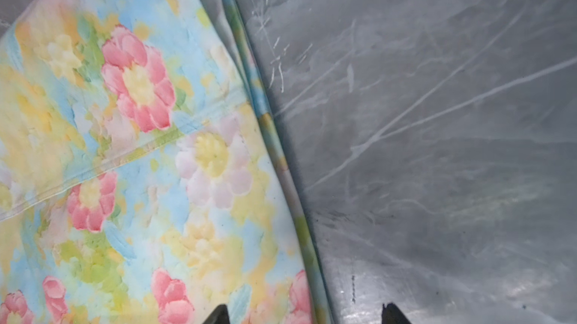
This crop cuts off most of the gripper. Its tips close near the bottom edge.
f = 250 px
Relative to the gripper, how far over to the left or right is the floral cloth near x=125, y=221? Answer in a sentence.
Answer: The lateral move that lines the hand up with the floral cloth near x=125, y=221 is 118 millimetres left.
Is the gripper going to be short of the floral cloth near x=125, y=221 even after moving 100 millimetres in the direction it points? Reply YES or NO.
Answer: NO
